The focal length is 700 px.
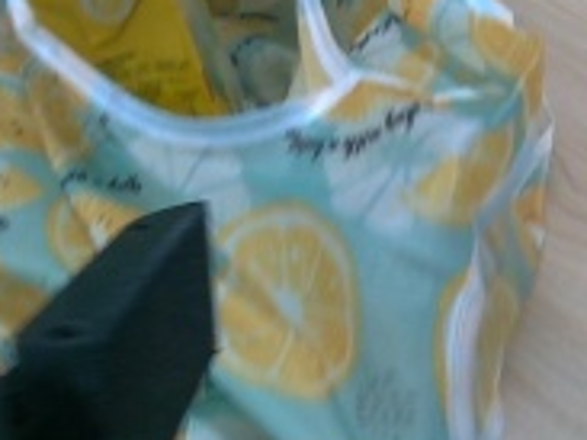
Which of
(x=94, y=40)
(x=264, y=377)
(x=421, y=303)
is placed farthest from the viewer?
(x=94, y=40)

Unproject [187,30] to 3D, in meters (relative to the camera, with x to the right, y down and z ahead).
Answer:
(-0.032, -0.059, 0.224)

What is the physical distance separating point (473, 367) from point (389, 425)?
2.6cm

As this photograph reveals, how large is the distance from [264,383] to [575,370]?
0.10 meters

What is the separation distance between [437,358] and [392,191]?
0.04 meters

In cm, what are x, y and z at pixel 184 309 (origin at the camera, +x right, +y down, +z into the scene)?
(-1.3, 1.1, 9.0)

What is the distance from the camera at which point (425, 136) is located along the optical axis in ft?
0.57

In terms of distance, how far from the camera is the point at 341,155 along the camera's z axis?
17.8 centimetres

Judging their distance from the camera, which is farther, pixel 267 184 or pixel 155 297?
pixel 267 184

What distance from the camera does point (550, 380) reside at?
21.1 cm

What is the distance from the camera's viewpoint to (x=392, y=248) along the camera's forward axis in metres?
0.17

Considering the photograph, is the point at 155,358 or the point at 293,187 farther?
the point at 293,187

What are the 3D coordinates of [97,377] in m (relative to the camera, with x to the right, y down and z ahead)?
(-0.018, 0.015, 0.069)

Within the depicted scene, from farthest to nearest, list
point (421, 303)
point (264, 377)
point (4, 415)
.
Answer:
point (264, 377) → point (421, 303) → point (4, 415)

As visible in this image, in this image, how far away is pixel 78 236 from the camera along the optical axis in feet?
0.79

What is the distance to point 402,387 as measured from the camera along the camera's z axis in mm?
172

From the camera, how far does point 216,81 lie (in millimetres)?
248

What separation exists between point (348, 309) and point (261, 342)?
0.03 metres

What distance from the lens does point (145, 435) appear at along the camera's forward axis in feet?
0.26

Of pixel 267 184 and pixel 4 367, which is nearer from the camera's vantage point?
pixel 267 184

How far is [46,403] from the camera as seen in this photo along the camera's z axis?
0.229ft

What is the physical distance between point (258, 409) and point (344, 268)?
4.6 centimetres

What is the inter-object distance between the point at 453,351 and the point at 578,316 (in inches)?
2.99
